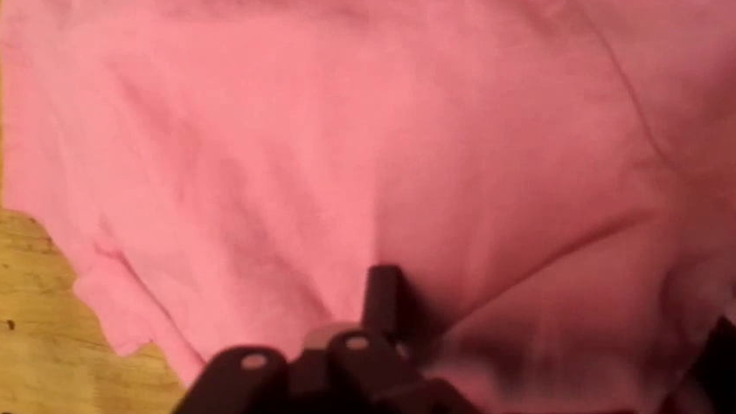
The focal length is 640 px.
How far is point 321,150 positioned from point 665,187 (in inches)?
3.31

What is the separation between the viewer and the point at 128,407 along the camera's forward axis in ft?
1.185

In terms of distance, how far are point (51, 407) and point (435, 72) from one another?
0.341 m

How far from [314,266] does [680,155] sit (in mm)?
95

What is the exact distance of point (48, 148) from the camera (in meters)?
0.255

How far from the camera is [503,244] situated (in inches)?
5.86

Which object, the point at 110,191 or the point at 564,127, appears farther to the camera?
the point at 110,191

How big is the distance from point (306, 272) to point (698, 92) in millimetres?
108

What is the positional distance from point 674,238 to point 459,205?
4.8 cm

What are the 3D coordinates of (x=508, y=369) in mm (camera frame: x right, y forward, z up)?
(30, 133, -34)

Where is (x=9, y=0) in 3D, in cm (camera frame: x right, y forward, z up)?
(-13.4, 25.0, 7.8)

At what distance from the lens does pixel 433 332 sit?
0.152 meters

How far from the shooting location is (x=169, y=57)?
0.624ft

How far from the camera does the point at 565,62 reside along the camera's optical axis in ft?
0.494

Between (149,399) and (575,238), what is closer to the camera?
(575,238)

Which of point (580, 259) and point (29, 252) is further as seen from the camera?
point (29, 252)

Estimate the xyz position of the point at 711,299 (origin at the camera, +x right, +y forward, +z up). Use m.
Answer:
(0.071, 0.128, -0.019)

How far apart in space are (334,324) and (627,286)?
2.64 inches

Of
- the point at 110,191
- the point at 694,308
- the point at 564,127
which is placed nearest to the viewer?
the point at 694,308

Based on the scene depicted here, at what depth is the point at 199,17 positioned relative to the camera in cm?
18.7

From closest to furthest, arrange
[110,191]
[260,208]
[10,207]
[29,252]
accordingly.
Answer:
[260,208] → [110,191] → [10,207] → [29,252]

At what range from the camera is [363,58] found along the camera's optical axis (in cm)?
16.5

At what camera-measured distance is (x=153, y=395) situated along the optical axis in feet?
1.145
